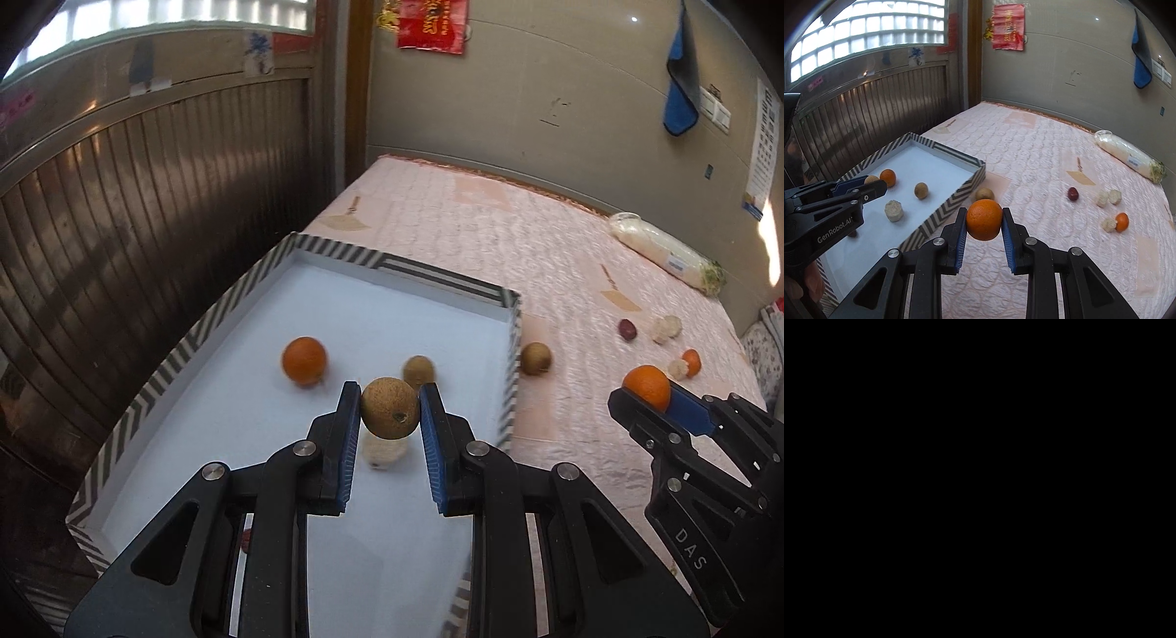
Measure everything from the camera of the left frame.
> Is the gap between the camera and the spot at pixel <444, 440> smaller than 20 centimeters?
Yes.
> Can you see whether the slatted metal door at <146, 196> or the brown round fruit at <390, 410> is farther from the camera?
The slatted metal door.
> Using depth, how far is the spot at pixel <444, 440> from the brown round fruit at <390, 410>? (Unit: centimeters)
3.0 centimeters.
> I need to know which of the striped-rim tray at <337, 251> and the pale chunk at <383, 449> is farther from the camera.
The striped-rim tray.
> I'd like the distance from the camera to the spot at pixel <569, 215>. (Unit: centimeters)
48.7 centimeters.
